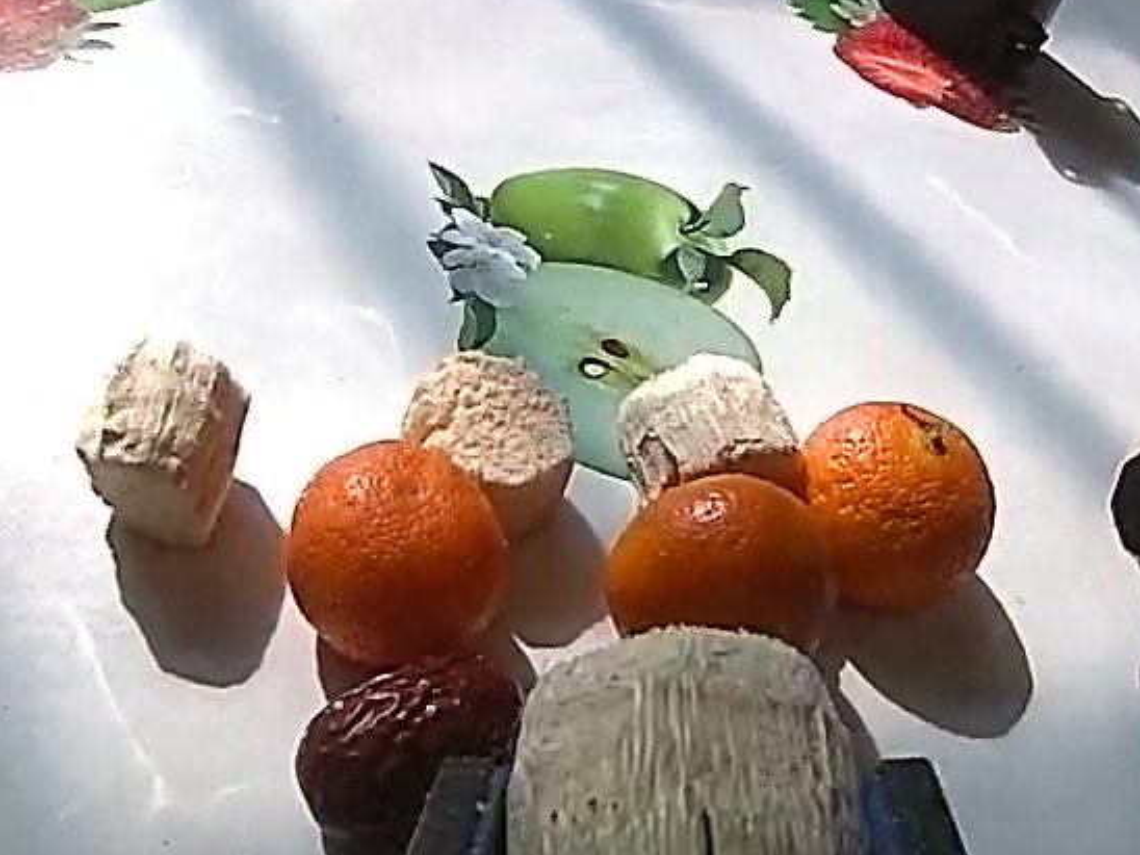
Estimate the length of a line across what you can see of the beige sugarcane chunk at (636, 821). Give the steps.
Real size ≈ 3.1 cm
Edges: (507, 828), (860, 811)
Size in pixels = √((860 − 507)² + (828 − 811)²) = 353 px
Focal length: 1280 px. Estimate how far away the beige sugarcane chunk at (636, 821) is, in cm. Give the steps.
Distance from the camera = focal length × real size / size in pixels = 1280 × 3.1 / 353 = 11.2 cm
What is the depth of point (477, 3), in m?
0.32
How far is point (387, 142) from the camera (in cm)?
26.3
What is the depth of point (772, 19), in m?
0.36
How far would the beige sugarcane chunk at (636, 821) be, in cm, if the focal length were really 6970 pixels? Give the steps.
Distance from the camera = focal length × real size / size in pixels = 6970 × 3.1 / 353 = 61.2 cm
